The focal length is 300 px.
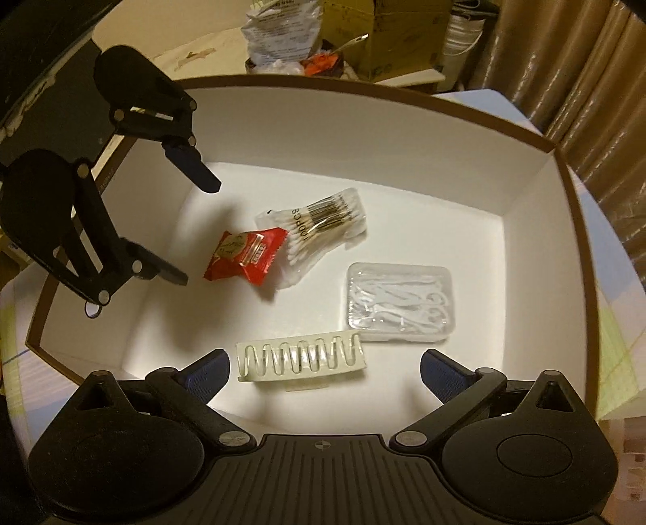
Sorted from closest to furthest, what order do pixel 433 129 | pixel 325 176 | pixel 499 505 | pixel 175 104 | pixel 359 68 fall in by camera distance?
pixel 499 505 < pixel 175 104 < pixel 433 129 < pixel 325 176 < pixel 359 68

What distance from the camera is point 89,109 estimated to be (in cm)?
10.2

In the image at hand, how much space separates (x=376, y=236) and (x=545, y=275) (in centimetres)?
15.3

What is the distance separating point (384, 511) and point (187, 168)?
23.2 cm

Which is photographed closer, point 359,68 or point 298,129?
point 298,129

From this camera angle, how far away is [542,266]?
19.5 centimetres

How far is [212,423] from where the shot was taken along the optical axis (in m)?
0.062

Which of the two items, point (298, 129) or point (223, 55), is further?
point (223, 55)

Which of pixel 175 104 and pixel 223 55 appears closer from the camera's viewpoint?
pixel 175 104

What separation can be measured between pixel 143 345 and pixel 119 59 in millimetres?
225

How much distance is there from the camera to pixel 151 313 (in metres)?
0.243

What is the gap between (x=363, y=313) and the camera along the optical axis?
0.216 meters

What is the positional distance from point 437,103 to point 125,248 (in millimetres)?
224

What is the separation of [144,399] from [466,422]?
90 millimetres

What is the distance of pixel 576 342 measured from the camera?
13.8 centimetres

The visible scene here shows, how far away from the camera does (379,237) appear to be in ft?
0.874

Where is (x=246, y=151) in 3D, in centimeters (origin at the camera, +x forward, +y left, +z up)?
(27.6, 7.4, 12.4)

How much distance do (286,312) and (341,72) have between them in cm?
88.5

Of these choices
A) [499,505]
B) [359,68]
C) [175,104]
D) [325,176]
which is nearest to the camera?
[499,505]

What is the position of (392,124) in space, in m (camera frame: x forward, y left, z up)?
(0.211, -0.056, 0.119)

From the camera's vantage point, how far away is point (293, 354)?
0.188 m

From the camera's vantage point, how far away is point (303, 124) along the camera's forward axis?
0.233 meters

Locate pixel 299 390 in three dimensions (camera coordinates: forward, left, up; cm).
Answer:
(21.9, 1.6, -8.7)
